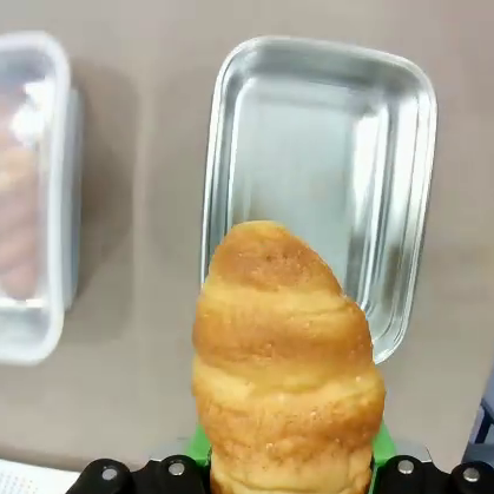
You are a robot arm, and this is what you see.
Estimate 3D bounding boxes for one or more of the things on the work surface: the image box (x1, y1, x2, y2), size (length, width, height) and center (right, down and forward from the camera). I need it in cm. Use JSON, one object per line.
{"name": "silver metal tray", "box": [200, 38, 436, 363], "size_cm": [17.8, 12.8, 5.4], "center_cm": [4.1, -3.2, 26.0]}

